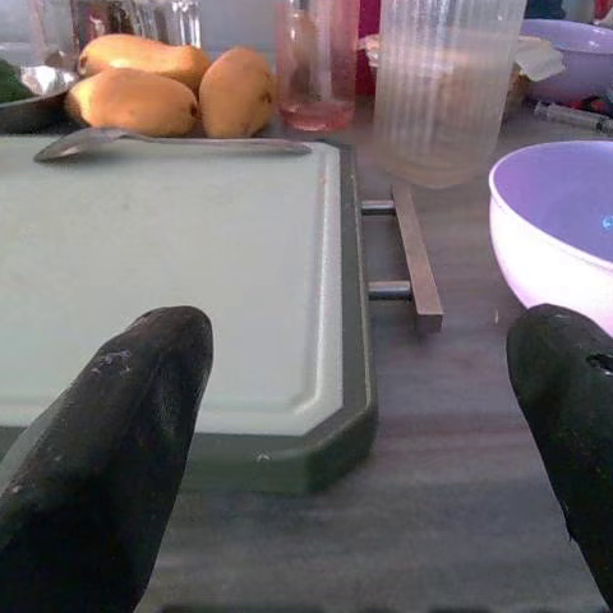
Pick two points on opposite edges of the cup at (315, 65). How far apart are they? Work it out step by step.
True span: about 6.7 cm
Opposite edges: (277, 65), (355, 65)
Apparent span = 355 - 277 = 78 px
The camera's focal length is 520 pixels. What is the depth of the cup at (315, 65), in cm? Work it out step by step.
Distance from the camera = focal length * true span / apparent span = 520 * 6.7 / 78 = 44.7 cm
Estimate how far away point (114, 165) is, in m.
0.331
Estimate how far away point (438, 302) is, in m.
0.221
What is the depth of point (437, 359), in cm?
20.8
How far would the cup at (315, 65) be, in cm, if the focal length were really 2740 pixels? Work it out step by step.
Distance from the camera = focal length * true span / apparent span = 2740 * 6.7 / 78 = 235.4 cm
